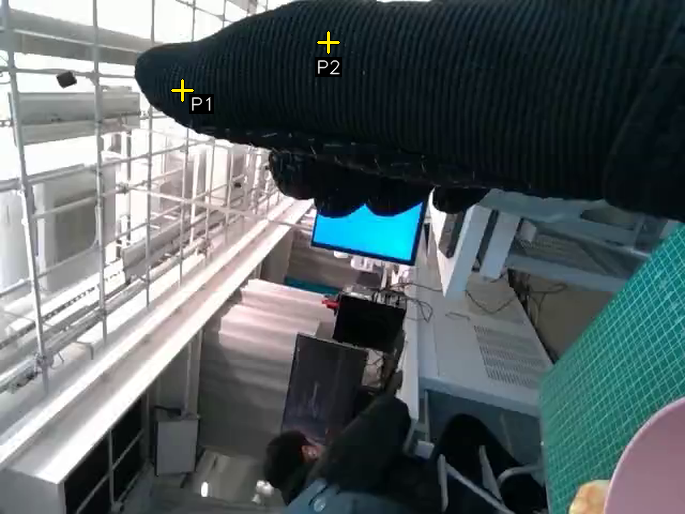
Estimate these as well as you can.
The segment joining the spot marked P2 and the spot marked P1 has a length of 3 centimeters.
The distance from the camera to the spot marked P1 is 7 centimeters.
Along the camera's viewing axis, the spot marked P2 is 6 centimeters out.
